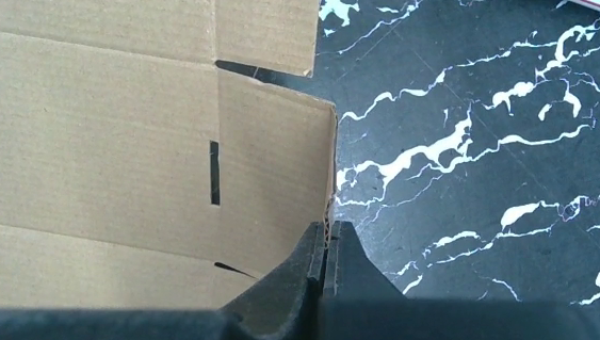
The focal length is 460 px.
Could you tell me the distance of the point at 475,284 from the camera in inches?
10.22

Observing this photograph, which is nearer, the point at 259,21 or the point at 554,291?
the point at 259,21

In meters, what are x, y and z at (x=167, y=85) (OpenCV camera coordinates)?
(-0.050, -0.032, 0.185)

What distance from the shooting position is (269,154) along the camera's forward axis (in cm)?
18.2

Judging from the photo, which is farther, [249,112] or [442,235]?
[442,235]

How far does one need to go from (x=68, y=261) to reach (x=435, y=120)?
202mm

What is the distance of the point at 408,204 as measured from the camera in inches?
10.22

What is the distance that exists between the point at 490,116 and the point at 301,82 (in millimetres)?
113

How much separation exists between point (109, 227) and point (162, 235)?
0.025 meters

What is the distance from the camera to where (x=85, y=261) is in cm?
22.6

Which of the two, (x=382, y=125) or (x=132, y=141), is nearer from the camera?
(x=132, y=141)

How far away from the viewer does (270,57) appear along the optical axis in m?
0.169

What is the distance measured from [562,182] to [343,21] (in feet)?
0.534

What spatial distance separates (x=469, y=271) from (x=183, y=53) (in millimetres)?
193

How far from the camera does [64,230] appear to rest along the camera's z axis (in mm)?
222

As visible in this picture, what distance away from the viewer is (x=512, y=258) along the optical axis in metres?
0.261

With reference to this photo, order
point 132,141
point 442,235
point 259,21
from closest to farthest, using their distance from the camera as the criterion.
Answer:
point 259,21
point 132,141
point 442,235

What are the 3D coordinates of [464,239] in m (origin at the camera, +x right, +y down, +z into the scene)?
(0.096, 0.040, 0.260)

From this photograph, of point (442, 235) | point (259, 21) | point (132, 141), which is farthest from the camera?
point (442, 235)

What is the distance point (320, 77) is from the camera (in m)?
0.260

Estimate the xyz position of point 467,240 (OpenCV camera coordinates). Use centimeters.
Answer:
(9.8, 4.1, 26.0)

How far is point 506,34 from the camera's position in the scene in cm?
26.6

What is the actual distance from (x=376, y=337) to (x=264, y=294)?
5.8 centimetres
